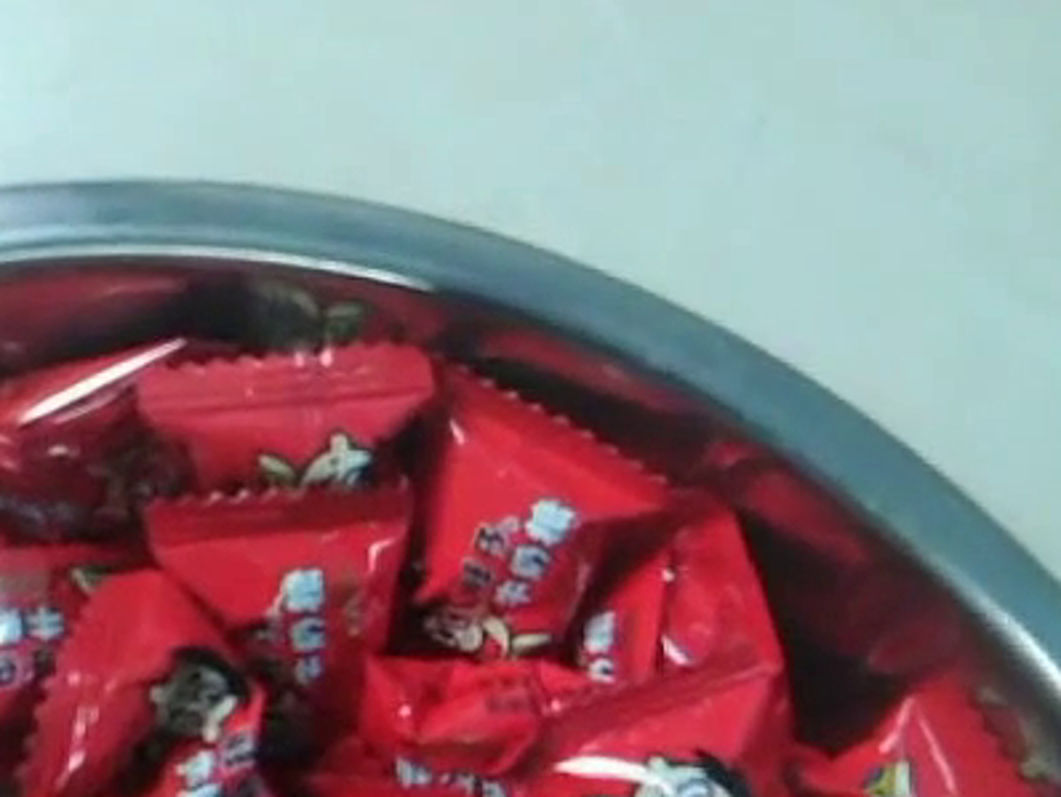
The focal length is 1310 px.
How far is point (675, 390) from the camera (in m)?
0.13
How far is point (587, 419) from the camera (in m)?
0.14
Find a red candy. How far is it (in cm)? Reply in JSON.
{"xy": [281, 419], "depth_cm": 13.6}
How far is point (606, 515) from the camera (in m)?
0.14
